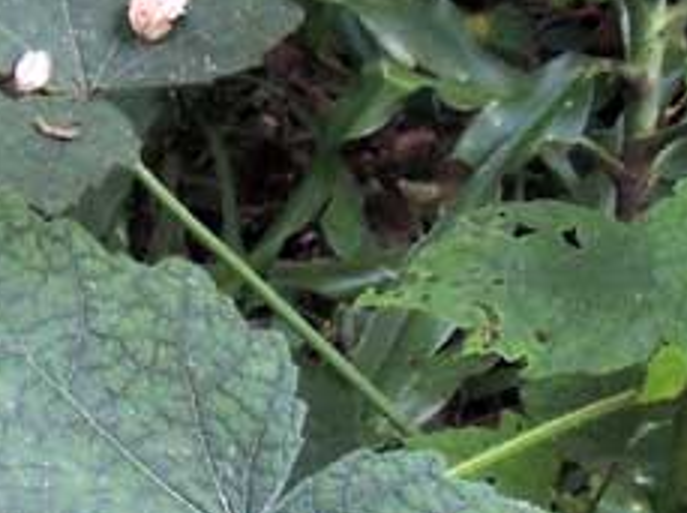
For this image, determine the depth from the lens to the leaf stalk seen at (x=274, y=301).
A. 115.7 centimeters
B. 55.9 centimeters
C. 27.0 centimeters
B
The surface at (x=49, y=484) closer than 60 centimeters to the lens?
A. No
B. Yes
B
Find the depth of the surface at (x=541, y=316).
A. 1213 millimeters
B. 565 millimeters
B
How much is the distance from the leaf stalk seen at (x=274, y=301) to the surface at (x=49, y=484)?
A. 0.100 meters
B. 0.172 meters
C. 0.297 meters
A
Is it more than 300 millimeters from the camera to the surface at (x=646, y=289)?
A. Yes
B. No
A
